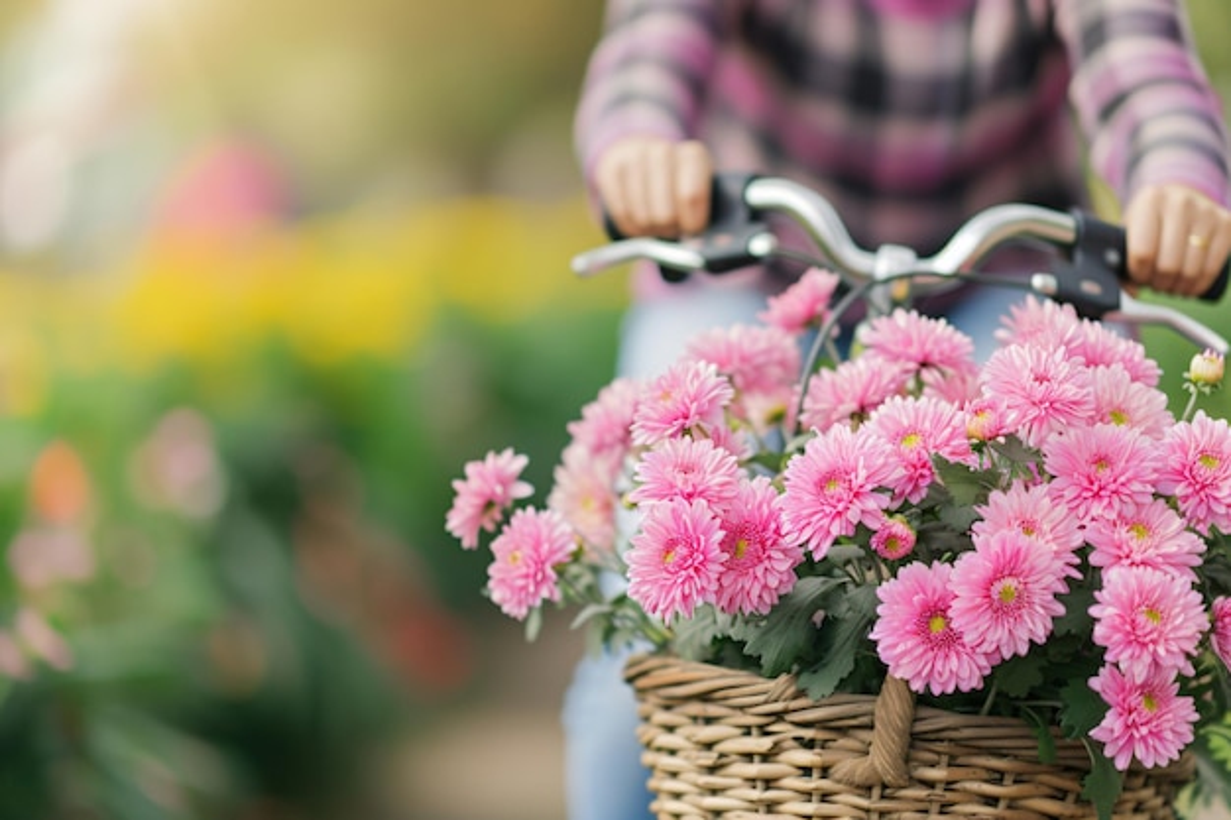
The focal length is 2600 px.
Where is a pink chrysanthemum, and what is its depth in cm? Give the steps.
Location: (756, 551)
Edge pixels: (754, 612), (758, 476)
Size in the image = sqrt((758 - 754)**2 + (612 - 476)**2) = 136 px
Real size ~ 7.7 cm
Depth = focal length * real size / size in the image = 2600 * 7.7 / 136 = 147.2 cm
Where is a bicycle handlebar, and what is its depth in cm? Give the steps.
Location: (927, 276)
Edge pixels: (585, 252), (1222, 288)
Size in the image = sqrt((1222 - 585)**2 + (288 - 252)**2) = 638 px
Real size ~ 43.3 cm
Depth = focal length * real size / size in the image = 2600 * 43.3 / 638 = 176.5 cm
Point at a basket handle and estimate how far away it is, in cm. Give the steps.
Location: (883, 742)
Edge pixels: (866, 785), (905, 683)
Size in the image = sqrt((905 - 866)**2 + (785 - 683)**2) = 109 px
Real size ~ 6.2 cm
Depth = focal length * real size / size in the image = 2600 * 6.2 / 109 = 147.9 cm
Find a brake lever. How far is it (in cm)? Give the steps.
Location: (1119, 303)
Edge pixels: (1035, 274), (1228, 345)
Size in the image = sqrt((1228 - 1035)**2 + (345 - 274)**2) = 206 px
Real size ~ 13.8 cm
Depth = focal length * real size / size in the image = 2600 * 13.8 / 206 = 174.2 cm
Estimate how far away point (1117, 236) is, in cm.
177.5
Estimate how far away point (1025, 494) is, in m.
1.462
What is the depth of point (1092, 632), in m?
1.468
